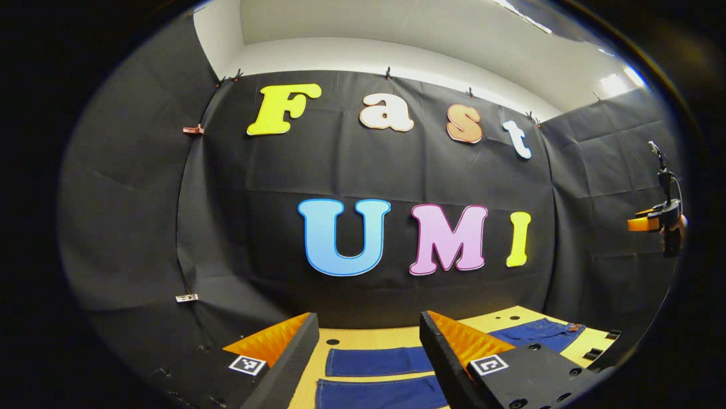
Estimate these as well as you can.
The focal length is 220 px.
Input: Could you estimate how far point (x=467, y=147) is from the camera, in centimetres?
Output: 81.5 centimetres
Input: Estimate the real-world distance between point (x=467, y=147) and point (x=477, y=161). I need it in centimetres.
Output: 7.7 centimetres
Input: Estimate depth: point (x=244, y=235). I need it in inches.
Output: 27.6 inches
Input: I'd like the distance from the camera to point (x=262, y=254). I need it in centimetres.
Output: 70.0 centimetres
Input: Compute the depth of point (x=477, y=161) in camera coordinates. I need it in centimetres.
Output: 80.9 centimetres
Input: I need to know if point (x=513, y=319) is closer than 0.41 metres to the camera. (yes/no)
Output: no
